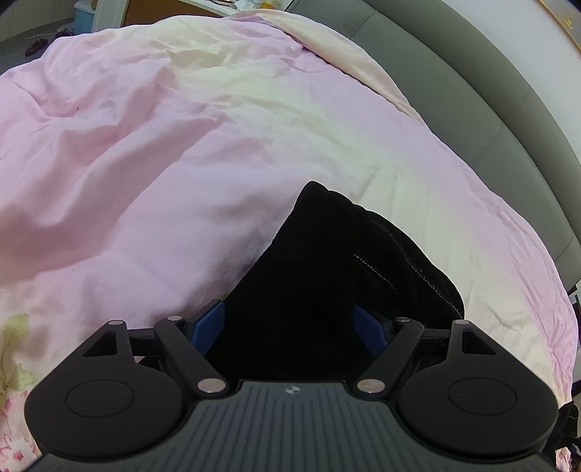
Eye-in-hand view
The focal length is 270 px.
Is the spot at (x=495, y=189) further away from the camera than the spot at (x=309, y=122)? (yes/no) yes
Is the spot at (x=195, y=109) further away from the camera than the spot at (x=495, y=274)? (yes/no) no
Is the spot at (x=496, y=316) further away from the camera than the spot at (x=178, y=29)? (yes/no) yes
Give me the depth of the spot at (x=520, y=213). 75.6 centimetres
